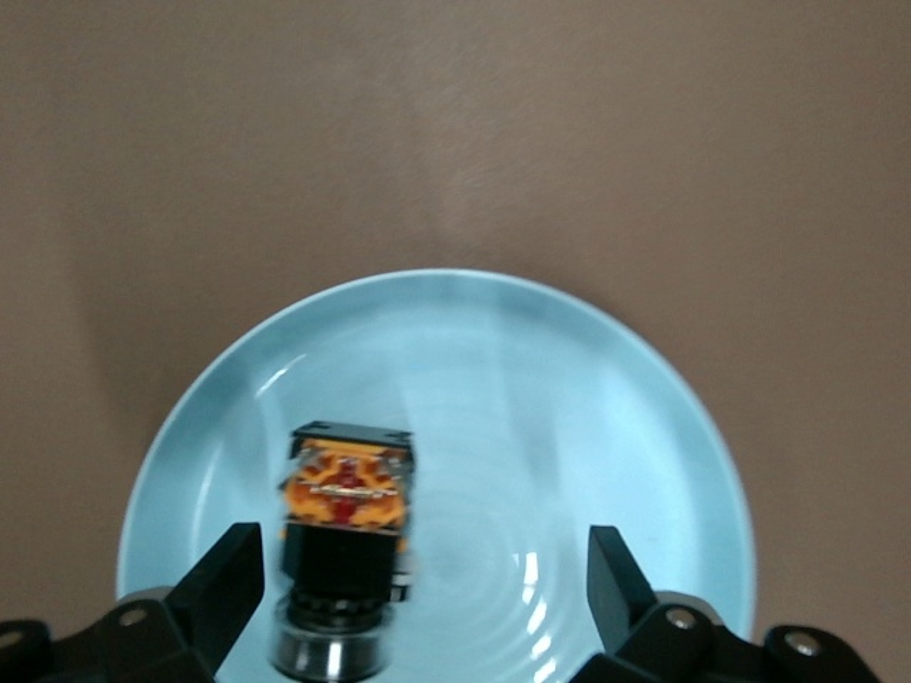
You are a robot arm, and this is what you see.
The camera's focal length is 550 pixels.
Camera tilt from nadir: 2 degrees
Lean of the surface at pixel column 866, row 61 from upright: 90 degrees
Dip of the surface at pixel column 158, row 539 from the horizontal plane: 42 degrees
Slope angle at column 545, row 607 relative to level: 2 degrees
